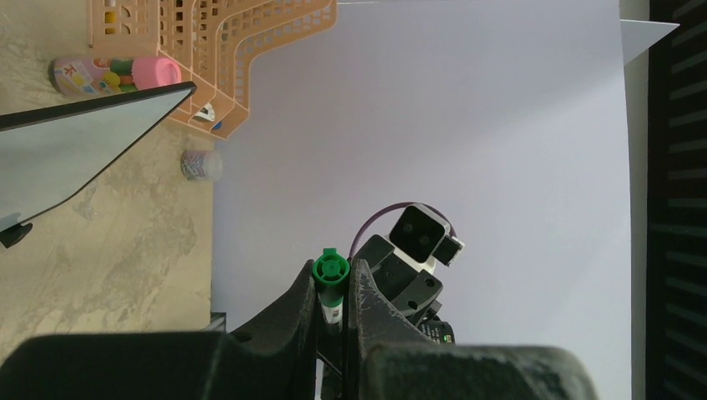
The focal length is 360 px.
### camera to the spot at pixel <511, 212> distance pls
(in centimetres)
79.2 cm

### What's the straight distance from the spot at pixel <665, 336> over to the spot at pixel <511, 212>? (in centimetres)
171.1 cm

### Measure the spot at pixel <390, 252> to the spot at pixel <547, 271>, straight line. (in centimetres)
63.4 cm

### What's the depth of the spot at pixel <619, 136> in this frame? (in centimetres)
77.8 cm

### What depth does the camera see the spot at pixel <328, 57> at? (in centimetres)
82.5 cm

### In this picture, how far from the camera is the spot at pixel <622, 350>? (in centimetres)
77.2 cm

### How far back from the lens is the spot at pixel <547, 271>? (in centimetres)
78.5 cm

